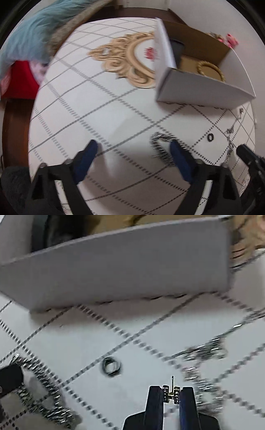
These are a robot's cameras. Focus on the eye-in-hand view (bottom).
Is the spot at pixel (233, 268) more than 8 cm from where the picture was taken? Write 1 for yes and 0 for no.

1

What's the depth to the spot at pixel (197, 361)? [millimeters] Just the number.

155

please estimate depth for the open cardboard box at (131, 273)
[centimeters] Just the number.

15.9

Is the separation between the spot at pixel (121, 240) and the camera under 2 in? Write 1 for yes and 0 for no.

0

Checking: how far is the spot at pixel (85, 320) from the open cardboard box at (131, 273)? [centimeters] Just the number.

6.0

